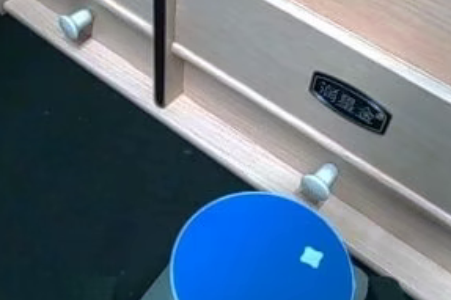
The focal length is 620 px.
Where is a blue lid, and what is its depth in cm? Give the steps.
Pixel: (264, 288)
Edge pixels: (172, 278), (352, 278)
Apparent span = 352 − 172 = 180 px
Real span ≈ 5.2 cm
Distance = focal length × real span / apparent span = 620 × 5.2 / 180 = 17.9 cm
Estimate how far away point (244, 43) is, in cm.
22.4
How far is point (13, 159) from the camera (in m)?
0.262
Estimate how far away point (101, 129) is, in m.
0.275
